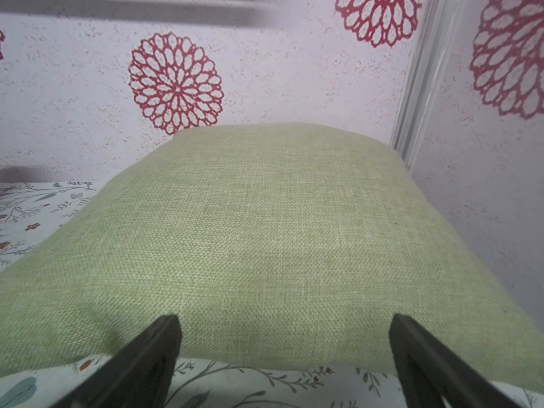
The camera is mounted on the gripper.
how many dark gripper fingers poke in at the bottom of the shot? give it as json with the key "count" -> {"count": 2}
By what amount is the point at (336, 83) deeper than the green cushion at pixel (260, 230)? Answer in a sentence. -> Seen from the camera, the point at (336, 83) lies further off than the green cushion at pixel (260, 230) by about 27.4 cm.
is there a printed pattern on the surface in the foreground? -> yes, the surface in the foreground has a printed pattern.
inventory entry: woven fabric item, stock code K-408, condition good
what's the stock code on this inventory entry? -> K-408
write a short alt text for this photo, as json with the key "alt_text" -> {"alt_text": "a light green woven fabric item on a leafy floral-print surface, with red lacy circle designs on the pale wall behind"}
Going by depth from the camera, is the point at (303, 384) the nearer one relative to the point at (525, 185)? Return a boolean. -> True
